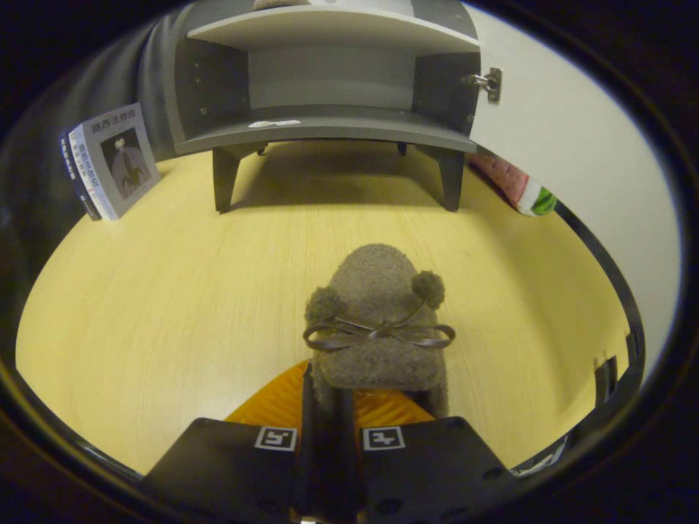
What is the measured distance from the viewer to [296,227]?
27.8 cm

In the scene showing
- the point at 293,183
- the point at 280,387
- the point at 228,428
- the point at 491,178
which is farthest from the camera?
the point at 491,178

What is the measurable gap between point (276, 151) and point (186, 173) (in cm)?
20.8

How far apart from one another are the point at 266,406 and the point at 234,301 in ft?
0.452

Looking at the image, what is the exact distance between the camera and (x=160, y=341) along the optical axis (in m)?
0.159

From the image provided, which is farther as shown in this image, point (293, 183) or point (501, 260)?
point (293, 183)

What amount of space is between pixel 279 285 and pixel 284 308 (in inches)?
1.12

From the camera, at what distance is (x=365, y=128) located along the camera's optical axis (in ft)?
0.704

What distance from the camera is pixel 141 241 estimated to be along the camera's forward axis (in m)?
0.248

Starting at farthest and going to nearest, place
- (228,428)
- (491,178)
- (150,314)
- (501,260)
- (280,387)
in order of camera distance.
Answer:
(491,178)
(501,260)
(150,314)
(280,387)
(228,428)

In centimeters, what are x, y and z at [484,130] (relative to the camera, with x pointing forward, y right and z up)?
(19.7, 15.1, 16.8)

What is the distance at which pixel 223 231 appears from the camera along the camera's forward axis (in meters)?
0.267

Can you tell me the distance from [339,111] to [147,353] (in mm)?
430

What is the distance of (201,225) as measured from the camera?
274 millimetres

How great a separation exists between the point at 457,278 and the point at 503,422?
0.174 metres

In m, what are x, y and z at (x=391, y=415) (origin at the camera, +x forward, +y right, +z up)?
(0.081, 0.019, -0.073)

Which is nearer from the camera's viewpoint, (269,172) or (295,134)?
(295,134)

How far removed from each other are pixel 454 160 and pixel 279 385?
13.37 inches

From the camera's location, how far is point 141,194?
1.077ft

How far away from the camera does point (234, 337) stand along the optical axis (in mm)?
175

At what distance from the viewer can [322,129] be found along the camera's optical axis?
0.210 metres

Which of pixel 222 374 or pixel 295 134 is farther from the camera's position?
pixel 295 134

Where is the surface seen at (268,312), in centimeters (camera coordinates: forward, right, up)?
(19.5, -6.9, -5.0)
